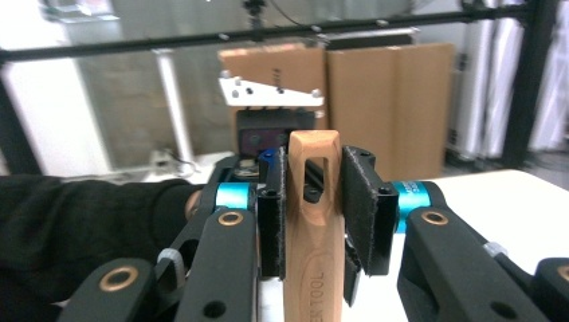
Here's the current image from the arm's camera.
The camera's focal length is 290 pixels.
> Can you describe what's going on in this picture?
A black two-fingered gripper is closed around an upright piece of light wood with an opening near its top. Someone's dark-sleeved arm reaches in from the left over a white surface. Behind them are brown cardboard boxes, a dark metal frame and a blurry indoor space.
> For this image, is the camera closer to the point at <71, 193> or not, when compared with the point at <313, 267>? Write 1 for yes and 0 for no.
0
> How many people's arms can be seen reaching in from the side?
Just one
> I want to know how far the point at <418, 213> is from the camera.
70 millimetres.
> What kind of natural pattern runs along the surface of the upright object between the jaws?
Grain
